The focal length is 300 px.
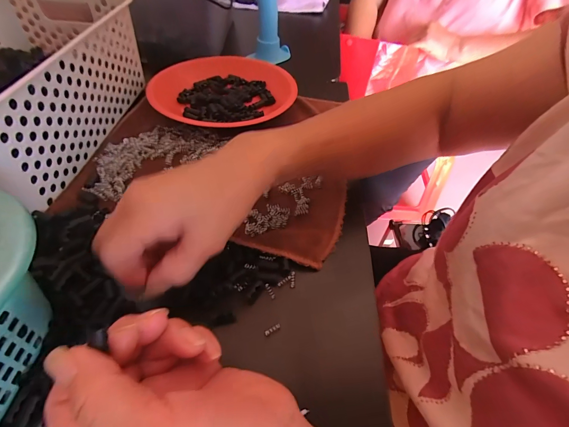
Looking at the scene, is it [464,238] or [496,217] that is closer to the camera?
[496,217]

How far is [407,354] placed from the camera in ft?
0.940

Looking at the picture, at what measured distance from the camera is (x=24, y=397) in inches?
7.60

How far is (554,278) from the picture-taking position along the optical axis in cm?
16.8

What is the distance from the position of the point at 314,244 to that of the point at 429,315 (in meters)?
0.129

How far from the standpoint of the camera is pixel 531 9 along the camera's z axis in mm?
645

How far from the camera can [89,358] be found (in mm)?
127

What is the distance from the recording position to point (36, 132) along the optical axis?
0.262m

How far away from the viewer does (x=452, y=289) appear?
24.0cm

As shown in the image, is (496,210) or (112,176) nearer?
(496,210)

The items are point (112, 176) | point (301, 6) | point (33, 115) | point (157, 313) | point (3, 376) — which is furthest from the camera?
point (301, 6)

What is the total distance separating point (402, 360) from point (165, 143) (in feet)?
1.145

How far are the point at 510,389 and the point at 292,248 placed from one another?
0.171 meters

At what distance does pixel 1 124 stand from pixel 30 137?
2.8cm

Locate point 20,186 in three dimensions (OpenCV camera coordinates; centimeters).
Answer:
(-23.0, -2.4, 25.9)

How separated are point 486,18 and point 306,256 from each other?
30.29 inches

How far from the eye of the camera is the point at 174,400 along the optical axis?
12.2cm

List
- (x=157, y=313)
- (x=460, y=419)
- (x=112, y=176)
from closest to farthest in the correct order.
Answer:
(x=157, y=313) → (x=460, y=419) → (x=112, y=176)

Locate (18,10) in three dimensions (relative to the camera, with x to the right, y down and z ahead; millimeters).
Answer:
(-370, -283, 413)

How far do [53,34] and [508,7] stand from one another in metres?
0.889

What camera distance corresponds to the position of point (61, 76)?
28.0 cm

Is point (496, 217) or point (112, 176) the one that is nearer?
point (496, 217)

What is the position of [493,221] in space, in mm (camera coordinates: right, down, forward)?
(146, 5, 207)
